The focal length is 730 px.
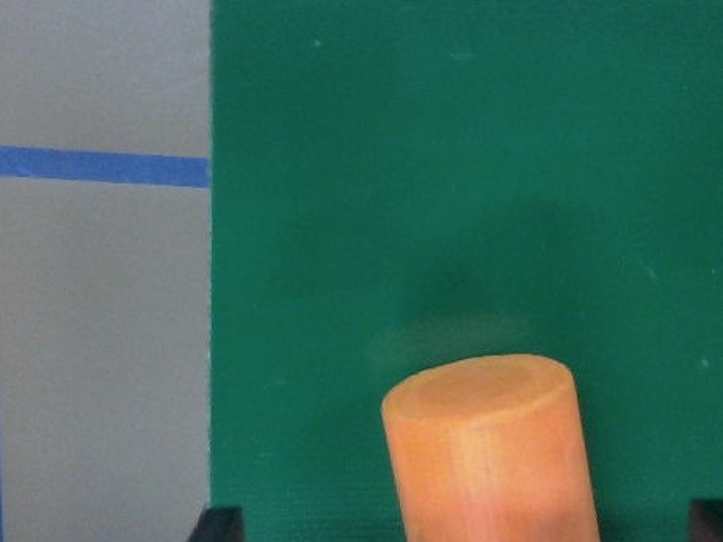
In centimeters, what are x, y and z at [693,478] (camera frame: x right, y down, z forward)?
(9.0, 5.6, 19.4)

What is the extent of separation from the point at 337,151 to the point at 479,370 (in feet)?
0.21

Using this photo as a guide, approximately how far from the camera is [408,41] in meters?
0.17

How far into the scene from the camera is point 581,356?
0.19 meters

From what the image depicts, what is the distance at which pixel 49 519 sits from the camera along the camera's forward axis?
0.27 meters

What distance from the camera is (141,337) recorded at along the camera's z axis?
26.1cm

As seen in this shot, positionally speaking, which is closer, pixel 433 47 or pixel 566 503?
pixel 566 503

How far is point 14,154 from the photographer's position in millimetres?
251

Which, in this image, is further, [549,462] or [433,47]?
[433,47]

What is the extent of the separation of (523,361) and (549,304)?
0.074 ft

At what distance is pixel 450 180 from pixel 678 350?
0.07 m

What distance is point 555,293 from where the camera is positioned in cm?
18.6

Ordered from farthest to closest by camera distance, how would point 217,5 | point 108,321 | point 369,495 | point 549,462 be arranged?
point 108,321
point 369,495
point 217,5
point 549,462

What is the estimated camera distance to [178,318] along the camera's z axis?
0.26m

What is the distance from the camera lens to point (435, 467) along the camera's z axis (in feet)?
0.49

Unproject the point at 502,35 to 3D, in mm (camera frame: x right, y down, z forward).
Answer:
(34, -58, 175)

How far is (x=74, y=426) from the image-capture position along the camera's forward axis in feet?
0.88

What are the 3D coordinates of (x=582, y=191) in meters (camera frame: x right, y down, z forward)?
(0.056, -0.020, 0.181)

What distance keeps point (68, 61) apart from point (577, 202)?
0.564ft

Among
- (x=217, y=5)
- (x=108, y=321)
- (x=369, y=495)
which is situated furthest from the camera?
(x=108, y=321)

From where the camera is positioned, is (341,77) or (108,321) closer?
(341,77)

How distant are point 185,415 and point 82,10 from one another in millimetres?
142

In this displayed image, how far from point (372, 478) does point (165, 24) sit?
15.9 centimetres
